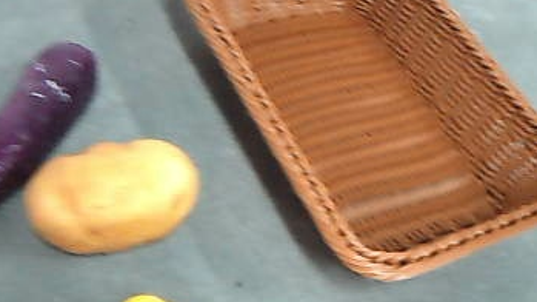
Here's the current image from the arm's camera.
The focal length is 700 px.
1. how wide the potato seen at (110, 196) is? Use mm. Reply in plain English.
It measures about 61 mm.
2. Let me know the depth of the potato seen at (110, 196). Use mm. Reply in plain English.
Maybe 381 mm.
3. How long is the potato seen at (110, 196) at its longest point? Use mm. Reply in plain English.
Somewhere around 96 mm.
